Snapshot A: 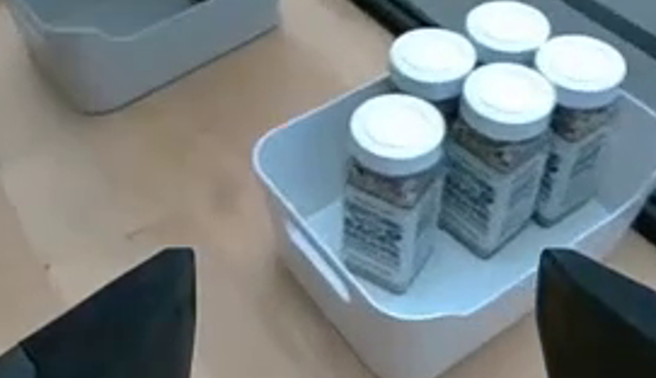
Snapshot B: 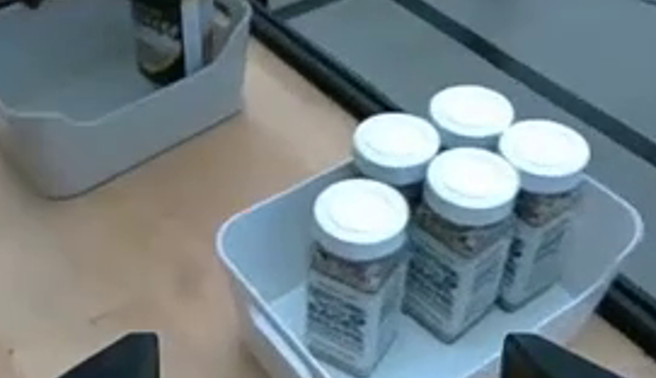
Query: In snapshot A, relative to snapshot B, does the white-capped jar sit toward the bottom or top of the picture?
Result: Top.
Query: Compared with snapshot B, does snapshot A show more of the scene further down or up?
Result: Down.
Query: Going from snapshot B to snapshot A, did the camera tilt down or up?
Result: Down.
